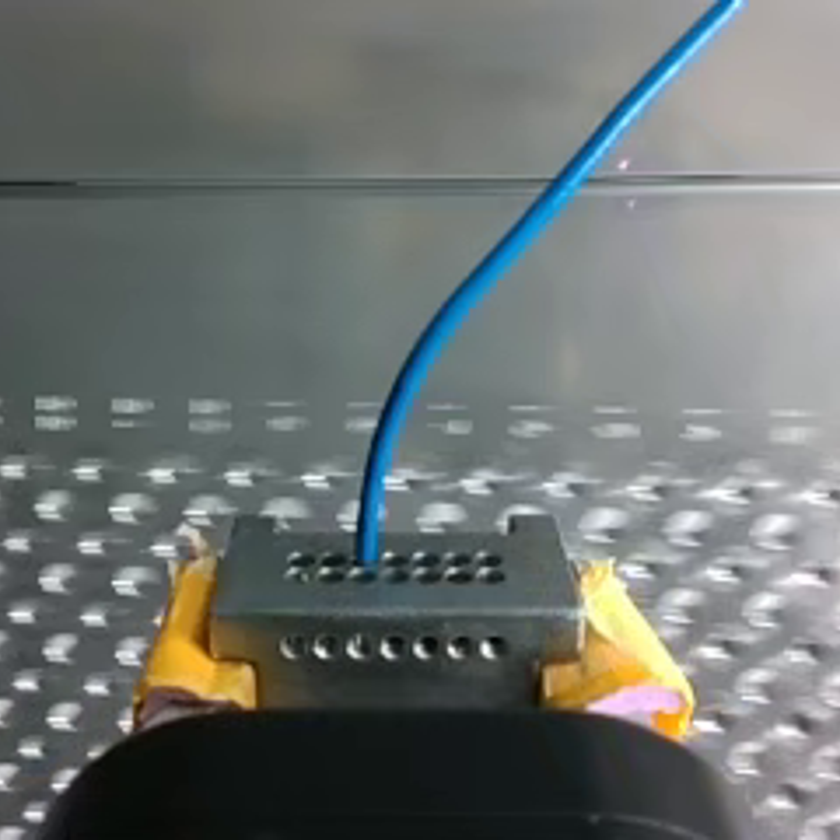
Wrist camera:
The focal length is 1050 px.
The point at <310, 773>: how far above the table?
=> 178 mm.
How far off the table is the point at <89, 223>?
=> 0 mm.
